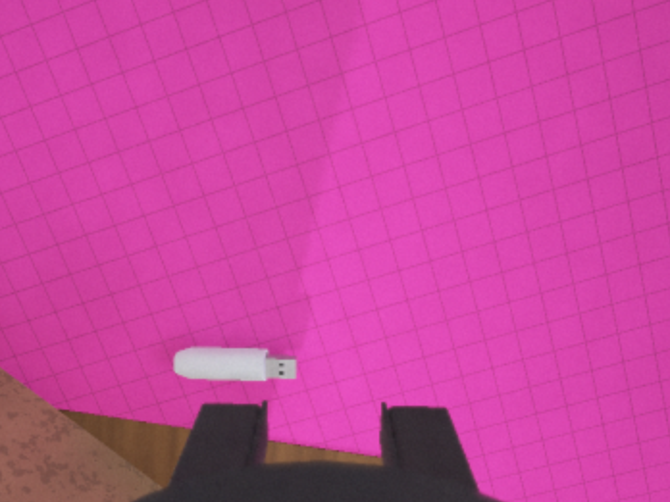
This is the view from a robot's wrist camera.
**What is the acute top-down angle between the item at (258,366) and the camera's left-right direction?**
Around 1 deg

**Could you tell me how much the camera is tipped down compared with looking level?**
Around 81 deg

